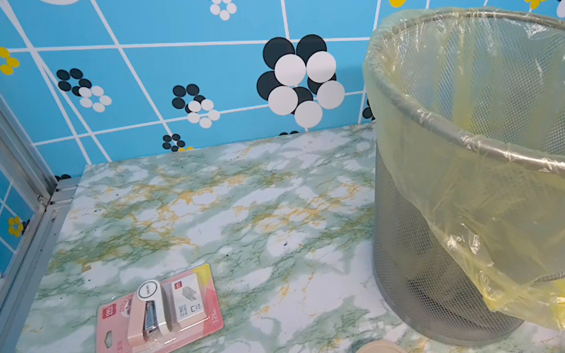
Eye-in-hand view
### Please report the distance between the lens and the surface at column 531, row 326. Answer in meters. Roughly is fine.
about 0.38m

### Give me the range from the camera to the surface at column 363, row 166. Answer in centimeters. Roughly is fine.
about 62cm

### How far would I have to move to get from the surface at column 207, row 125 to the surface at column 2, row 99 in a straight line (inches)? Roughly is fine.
about 12in

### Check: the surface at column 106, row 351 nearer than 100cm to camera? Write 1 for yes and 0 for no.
1

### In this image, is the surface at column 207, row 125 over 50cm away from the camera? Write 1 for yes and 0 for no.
1

